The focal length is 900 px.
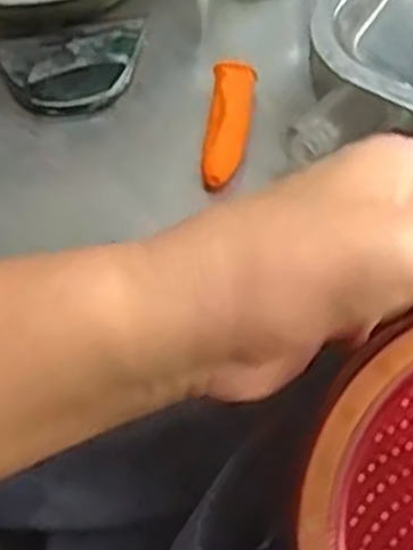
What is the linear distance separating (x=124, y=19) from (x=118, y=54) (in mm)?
27

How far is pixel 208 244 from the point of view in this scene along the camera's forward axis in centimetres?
23.2

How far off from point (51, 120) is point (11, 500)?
219mm

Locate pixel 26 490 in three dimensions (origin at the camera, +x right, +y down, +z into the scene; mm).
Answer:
(-64, 77, 323)

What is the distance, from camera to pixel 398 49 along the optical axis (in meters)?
0.412

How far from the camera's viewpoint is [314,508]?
0.242 metres

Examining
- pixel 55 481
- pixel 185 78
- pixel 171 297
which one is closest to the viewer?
pixel 171 297

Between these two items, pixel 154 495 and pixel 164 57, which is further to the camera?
pixel 164 57

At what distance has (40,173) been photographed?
48.0 centimetres

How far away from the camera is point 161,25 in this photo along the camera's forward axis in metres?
0.494

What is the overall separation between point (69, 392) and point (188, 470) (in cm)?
9.9

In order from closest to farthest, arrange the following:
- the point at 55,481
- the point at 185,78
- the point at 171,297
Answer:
1. the point at 171,297
2. the point at 55,481
3. the point at 185,78

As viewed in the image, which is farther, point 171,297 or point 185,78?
point 185,78

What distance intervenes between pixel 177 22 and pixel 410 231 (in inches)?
12.03

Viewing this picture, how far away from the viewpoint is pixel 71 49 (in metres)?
0.480

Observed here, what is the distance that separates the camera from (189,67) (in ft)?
1.582

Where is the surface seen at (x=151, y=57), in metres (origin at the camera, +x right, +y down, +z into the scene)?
(-0.029, -0.116, 0.485)

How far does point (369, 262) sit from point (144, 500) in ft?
0.481

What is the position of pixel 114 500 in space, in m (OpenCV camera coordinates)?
(-0.033, 0.082, 0.323)

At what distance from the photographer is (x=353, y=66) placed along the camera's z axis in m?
0.393

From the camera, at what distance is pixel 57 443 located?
10.11 inches

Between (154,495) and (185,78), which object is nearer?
(154,495)
